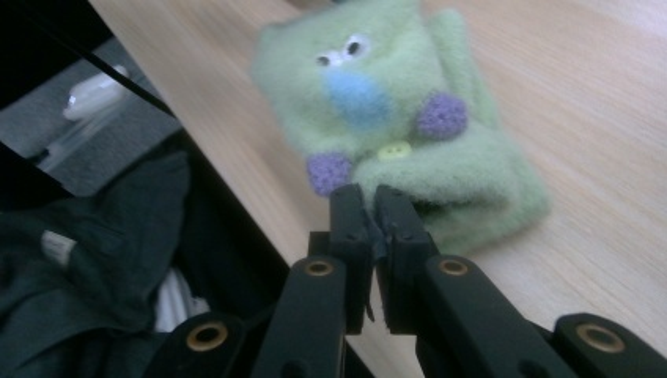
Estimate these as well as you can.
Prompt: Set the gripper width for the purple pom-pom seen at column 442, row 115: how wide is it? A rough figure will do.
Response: Close to 13 mm.

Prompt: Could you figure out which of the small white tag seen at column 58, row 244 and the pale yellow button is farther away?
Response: Looks like the small white tag.

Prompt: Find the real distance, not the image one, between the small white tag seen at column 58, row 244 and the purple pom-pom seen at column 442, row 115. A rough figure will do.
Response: approx 314 mm

